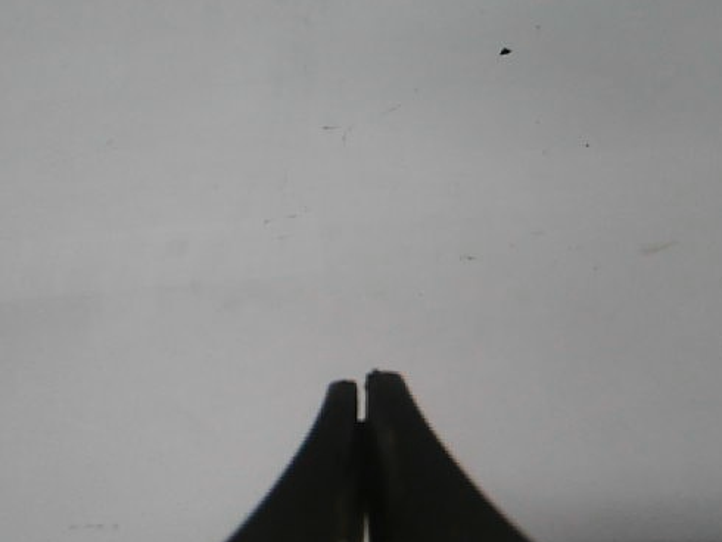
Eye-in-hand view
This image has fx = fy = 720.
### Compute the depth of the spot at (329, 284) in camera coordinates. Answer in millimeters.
329

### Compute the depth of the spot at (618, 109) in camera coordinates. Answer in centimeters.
34.6

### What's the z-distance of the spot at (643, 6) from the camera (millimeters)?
362

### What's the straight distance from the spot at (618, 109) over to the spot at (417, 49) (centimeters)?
10.2

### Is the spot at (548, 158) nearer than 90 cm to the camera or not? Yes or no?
Yes

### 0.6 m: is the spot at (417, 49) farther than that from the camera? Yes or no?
No

